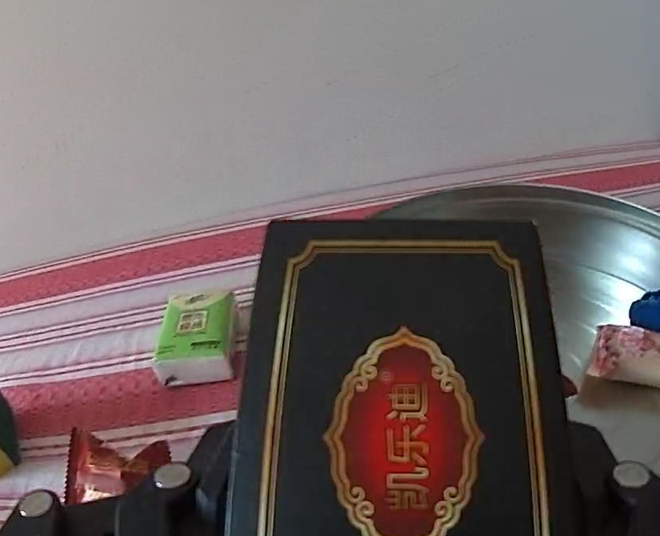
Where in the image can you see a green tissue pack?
(196,338)

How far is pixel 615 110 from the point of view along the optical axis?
51.4 centimetres

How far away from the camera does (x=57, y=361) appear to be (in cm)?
32.5

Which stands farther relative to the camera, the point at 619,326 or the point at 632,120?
the point at 632,120

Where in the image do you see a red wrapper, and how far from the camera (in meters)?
(112, 466), 0.213 meters

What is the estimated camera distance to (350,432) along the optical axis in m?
0.078

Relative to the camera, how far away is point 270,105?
43.8 cm

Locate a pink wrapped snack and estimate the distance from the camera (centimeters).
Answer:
(644, 362), 23.0 centimeters

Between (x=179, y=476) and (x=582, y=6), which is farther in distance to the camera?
(x=582, y=6)

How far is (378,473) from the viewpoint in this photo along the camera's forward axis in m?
0.073

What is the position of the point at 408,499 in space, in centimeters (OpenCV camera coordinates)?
(1.1, 3.6, 7.1)

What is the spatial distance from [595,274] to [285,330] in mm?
305

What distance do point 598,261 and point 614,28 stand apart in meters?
0.335

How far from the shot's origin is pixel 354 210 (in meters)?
0.463

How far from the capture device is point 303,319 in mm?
90

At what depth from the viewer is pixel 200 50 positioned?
39.8cm

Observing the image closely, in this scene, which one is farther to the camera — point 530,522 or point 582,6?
point 582,6

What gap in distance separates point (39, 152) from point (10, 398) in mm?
236

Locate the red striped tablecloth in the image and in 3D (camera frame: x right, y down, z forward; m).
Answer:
(56, 318), at (-0.234, 0.043, 0.372)

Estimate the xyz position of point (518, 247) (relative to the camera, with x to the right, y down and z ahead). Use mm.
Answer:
(36, -4, 91)

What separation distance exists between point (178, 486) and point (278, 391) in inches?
1.00
